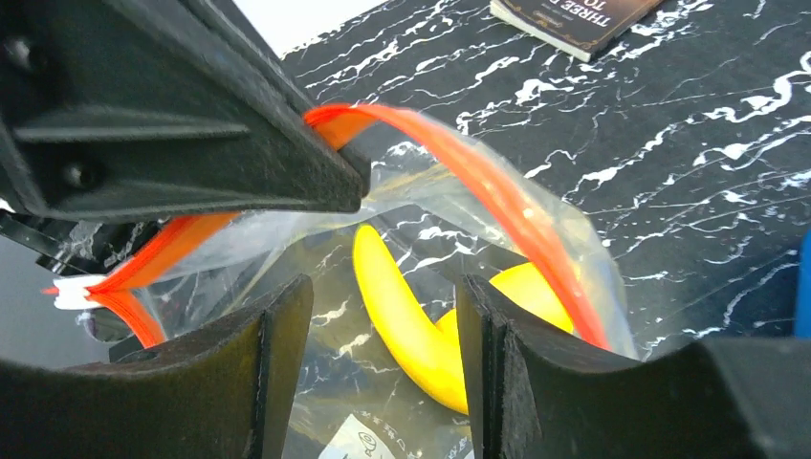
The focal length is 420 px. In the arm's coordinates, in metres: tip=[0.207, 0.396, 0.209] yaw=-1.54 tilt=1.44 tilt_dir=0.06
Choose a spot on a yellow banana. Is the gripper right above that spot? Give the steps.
Yellow banana: pixel (421, 341)
Spot straight below the gripper: (442, 377)
Gap right in the picture ~ -0.012 m
Gap up in the picture ~ 0.024 m
Picture right, in the arm's axes = (cos(yaw), sin(yaw)) = (cos(-1.54), sin(-1.54)) = (0.031, -1.000)
Picture up, in the arm's axes = (-sin(yaw), cos(yaw)) = (1.000, 0.031)
Move = gap right * picture right + gap up * picture up = -0.012 * (0.031, -1.000) + 0.024 * (1.000, 0.031) = (0.024, 0.013) m
New position = tip + move = (0.207, 0.396) + (0.024, 0.013) = (0.231, 0.409) m
Distance to move = sqrt(0.024**2 + 0.013**2) = 0.027 m
Lined up (within 0.02 m)? 0.027 >= 0.02, so no
